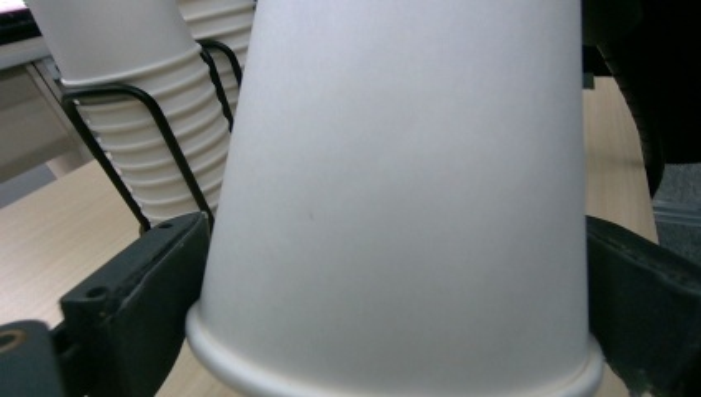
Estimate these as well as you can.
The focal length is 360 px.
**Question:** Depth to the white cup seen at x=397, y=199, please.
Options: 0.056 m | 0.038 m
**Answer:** 0.056 m

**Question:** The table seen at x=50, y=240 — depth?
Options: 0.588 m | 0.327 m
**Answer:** 0.327 m

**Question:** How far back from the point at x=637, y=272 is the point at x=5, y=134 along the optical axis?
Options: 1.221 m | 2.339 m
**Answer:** 1.221 m

